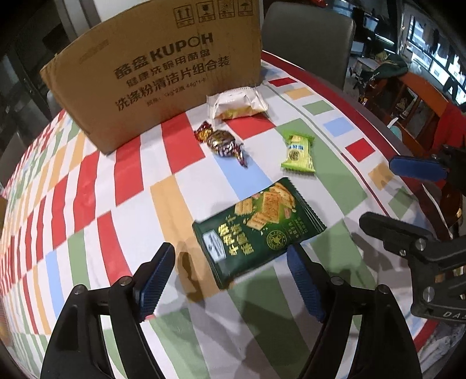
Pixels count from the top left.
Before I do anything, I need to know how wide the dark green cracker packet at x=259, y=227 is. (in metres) 0.048 metres
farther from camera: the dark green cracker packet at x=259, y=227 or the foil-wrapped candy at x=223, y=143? the foil-wrapped candy
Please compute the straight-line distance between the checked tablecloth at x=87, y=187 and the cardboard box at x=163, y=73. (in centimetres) 16.1 centimetres
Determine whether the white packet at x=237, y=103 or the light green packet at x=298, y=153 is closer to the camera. the light green packet
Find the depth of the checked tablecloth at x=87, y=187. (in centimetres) 17.2 centimetres
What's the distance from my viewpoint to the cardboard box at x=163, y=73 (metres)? 0.141 metres
